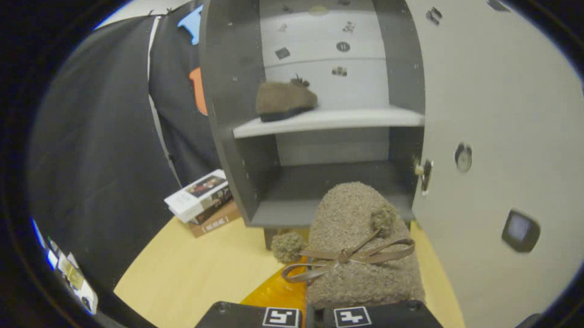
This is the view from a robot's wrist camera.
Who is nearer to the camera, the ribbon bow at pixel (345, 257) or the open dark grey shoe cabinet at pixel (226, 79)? the ribbon bow
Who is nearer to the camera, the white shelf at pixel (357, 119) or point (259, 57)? the white shelf at pixel (357, 119)
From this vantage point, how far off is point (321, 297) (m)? around 0.077 metres
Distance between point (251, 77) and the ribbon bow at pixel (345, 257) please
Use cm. around 45.6 centimetres
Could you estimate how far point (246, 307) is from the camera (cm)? around 6.0 centimetres
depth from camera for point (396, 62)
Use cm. around 34.2 centimetres
